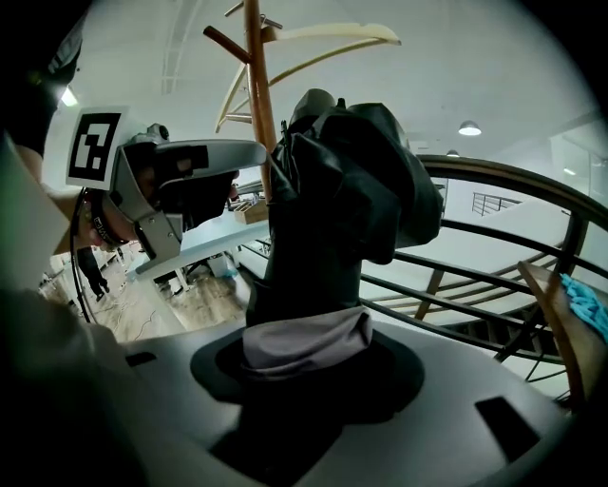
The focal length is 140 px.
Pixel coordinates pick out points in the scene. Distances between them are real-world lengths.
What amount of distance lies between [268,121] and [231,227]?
0.665 metres

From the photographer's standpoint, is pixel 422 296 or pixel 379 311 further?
pixel 379 311

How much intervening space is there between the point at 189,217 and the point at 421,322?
3.145ft

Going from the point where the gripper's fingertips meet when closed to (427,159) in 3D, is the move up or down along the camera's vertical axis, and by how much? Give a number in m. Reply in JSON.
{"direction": "up", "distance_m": 0.343}

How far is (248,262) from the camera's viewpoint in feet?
5.756

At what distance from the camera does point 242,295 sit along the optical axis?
1293 mm

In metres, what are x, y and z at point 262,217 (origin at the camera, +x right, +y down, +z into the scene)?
(-0.241, -0.150, 0.790)

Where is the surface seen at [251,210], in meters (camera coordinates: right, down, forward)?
(-0.292, -0.180, 0.743)

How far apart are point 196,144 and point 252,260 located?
1.825 meters

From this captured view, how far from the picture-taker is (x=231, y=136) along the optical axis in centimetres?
283.7

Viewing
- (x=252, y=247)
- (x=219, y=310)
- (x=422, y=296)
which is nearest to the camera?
(x=422, y=296)

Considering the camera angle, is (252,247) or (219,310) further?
(252,247)

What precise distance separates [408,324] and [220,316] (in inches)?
54.37

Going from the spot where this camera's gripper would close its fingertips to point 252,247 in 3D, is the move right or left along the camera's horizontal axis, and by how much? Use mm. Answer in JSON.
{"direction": "left", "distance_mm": 672}

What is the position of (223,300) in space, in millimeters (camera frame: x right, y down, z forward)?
(-781, 542, 1223)

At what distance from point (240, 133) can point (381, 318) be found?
442.6 cm

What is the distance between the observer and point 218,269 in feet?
5.291

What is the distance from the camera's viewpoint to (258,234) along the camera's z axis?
0.726 meters

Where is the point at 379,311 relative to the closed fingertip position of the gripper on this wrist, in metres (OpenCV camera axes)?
(0.437, 0.338, 0.623)

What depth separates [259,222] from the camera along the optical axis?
0.768 m

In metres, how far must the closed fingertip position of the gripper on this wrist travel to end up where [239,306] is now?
1.284

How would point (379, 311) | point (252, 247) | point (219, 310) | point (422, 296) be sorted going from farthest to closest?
point (252, 247), point (219, 310), point (379, 311), point (422, 296)

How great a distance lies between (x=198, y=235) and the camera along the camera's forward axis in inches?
25.80

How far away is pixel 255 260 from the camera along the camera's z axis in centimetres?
176.5

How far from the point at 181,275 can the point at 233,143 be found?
1.818 m

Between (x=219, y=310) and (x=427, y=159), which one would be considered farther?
(x=219, y=310)

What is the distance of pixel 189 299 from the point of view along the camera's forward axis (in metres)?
1.213
